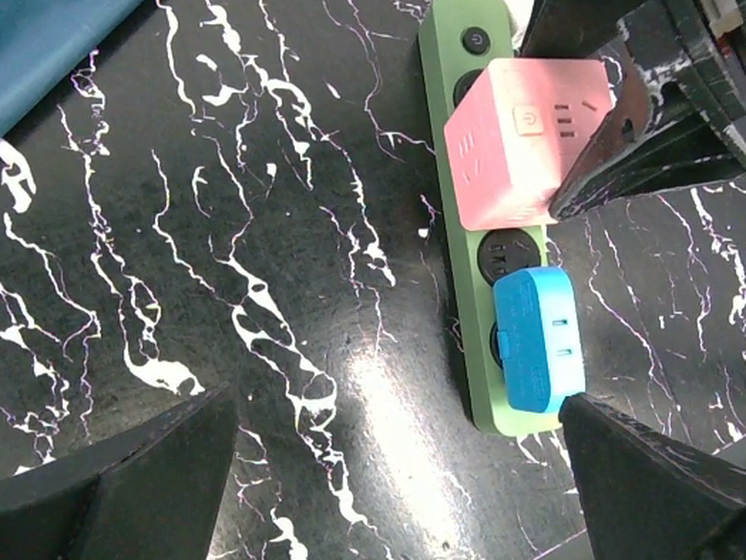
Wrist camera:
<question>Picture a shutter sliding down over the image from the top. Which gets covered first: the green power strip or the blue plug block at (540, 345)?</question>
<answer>the green power strip</answer>
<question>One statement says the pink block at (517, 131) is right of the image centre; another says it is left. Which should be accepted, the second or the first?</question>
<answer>the first</answer>
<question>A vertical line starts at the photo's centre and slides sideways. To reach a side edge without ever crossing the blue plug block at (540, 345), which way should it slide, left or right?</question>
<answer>left</answer>
